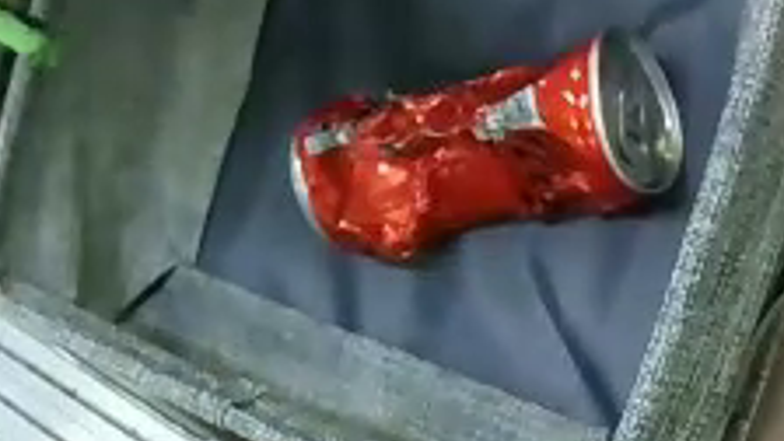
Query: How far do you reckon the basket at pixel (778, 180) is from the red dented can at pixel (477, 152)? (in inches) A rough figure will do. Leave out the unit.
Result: 4
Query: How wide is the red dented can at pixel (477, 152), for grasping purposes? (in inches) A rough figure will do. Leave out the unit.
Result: 2
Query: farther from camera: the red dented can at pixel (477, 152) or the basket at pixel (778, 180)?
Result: red dented can
